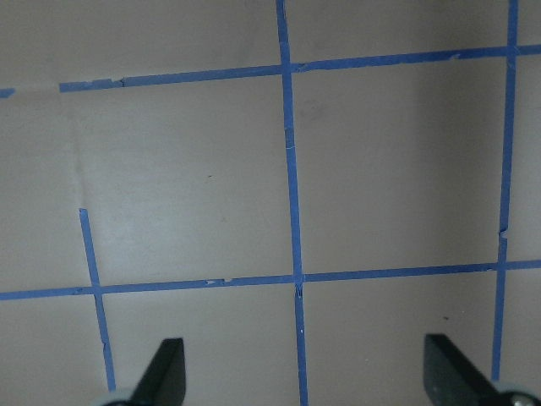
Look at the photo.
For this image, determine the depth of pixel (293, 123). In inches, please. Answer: Around 17.2in.
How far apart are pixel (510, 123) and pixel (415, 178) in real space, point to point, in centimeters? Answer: Around 11.8cm.
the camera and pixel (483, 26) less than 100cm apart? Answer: Yes.
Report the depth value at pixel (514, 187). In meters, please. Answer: Around 0.447m.
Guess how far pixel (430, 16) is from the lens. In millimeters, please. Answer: Around 409mm.
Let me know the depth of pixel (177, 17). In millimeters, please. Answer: Around 414mm.
